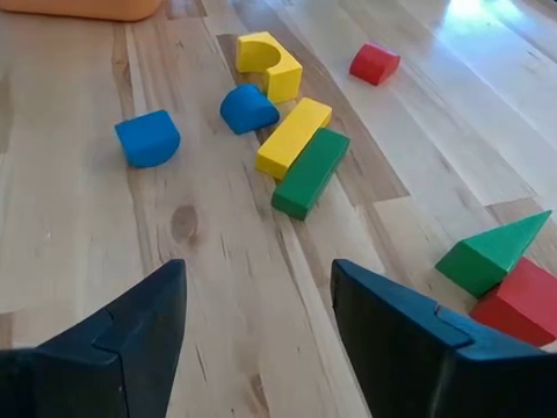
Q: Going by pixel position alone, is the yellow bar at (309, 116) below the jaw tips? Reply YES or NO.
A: NO.
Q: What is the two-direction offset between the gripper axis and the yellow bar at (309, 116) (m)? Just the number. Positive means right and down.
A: 0.050, -0.022
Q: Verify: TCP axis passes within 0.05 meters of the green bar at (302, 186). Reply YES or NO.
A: YES.
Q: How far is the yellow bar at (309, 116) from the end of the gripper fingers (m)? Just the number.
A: 0.198
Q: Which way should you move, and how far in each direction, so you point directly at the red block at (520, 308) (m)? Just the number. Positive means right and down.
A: 0.131, 0.052
